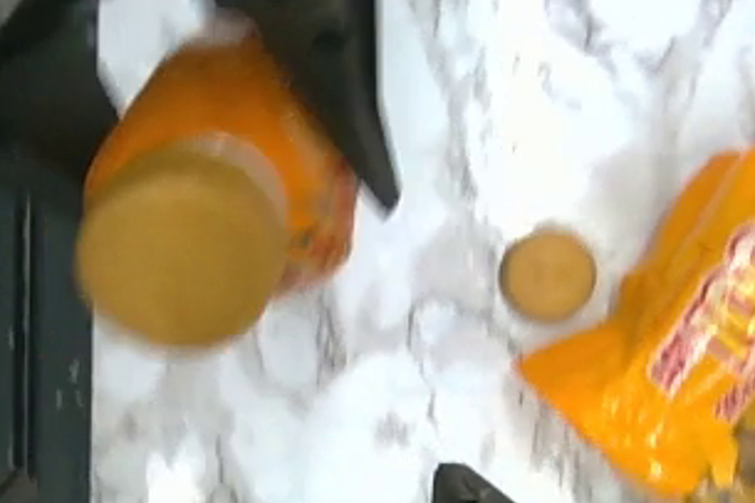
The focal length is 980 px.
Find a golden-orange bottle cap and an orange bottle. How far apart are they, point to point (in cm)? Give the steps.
Golden-orange bottle cap: at (179, 236), depth ~ 18.3 cm
Orange bottle: at (219, 192), depth ~ 18.2 cm
Offset across the image ~ 1.1 cm
Depth offset = 18.3 - 18.2 = 0.1 cm
Distance = sqrt(offset across the image**2 + depth offset**2) = sqrt(1.1**2 + 0.1**2) = 1.1 cm
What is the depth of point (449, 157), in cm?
43.2
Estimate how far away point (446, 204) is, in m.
0.433
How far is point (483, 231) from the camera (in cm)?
43.1
